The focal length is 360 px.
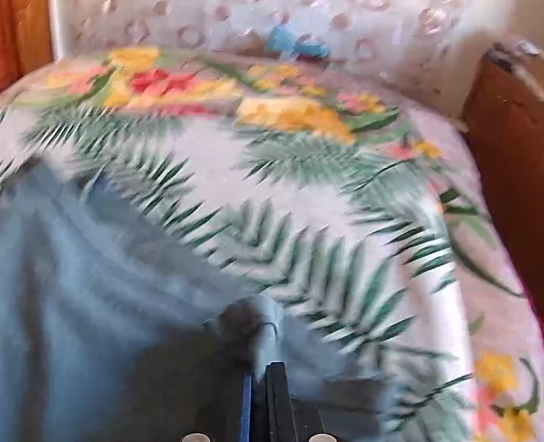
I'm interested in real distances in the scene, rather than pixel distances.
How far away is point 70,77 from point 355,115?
0.872 m

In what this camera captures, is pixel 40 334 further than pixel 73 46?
No

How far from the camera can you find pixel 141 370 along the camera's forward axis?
0.100m

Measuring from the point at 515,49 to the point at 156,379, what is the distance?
1.997m

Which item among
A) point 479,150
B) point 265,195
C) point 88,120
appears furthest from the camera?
point 479,150

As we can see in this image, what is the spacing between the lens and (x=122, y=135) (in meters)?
0.219

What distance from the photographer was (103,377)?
0.096 meters

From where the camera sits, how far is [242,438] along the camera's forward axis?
0.223 feet

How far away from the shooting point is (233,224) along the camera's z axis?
16.7 cm

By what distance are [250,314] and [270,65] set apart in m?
1.218

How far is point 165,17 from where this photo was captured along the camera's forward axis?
1.694 metres

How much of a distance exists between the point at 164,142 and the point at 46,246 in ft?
0.359

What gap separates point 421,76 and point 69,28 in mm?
2032

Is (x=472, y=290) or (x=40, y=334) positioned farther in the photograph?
(x=472, y=290)

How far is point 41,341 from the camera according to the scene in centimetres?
9.9

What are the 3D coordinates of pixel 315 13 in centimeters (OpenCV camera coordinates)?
(22.9, -108.8, 163.0)

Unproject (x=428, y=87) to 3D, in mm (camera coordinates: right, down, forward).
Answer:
(840, -751, 1730)

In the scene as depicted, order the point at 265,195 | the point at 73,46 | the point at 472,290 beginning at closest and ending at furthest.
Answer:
1. the point at 265,195
2. the point at 472,290
3. the point at 73,46

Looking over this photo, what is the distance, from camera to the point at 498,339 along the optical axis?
45.4 cm

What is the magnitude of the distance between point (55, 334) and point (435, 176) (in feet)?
2.722

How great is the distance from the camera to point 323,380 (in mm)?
110

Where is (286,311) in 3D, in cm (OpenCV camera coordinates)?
(0.5, 3.4, 13.2)

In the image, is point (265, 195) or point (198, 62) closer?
point (265, 195)
